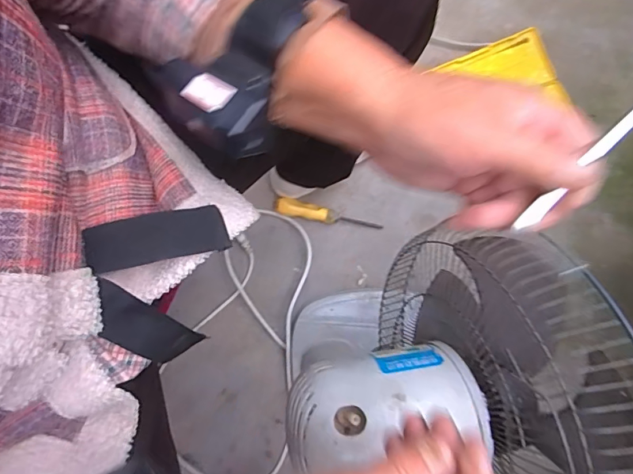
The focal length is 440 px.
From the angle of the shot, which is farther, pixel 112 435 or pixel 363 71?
pixel 112 435

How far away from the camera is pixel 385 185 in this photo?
0.75m

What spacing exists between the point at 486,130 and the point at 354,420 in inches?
9.29

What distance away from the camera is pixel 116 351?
0.955 feet

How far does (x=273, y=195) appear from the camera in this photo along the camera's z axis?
734mm

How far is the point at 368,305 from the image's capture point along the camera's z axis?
26.99 inches

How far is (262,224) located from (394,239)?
226mm

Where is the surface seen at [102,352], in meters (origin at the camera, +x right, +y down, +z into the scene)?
(-0.138, 0.074, 0.288)

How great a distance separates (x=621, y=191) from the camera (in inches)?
29.91

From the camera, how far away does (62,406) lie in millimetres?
282

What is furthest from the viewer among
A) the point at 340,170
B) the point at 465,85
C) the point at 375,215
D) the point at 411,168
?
the point at 375,215

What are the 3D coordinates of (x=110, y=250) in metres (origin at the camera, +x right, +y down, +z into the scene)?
(-0.127, 0.008, 0.273)

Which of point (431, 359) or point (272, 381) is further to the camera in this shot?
point (272, 381)

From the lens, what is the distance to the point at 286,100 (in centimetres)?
25.0

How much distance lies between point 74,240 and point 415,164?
0.18m

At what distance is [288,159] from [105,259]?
0.42 metres

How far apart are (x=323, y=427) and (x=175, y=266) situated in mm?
154

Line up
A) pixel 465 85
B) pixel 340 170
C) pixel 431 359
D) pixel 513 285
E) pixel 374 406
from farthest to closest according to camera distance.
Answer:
pixel 340 170
pixel 431 359
pixel 374 406
pixel 513 285
pixel 465 85

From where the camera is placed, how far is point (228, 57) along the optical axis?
0.24 meters

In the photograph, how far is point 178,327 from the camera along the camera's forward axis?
0.32 meters

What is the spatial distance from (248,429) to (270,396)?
0.192 feet

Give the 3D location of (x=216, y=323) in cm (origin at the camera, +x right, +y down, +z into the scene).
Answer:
(-16.0, 13.8, 71.0)
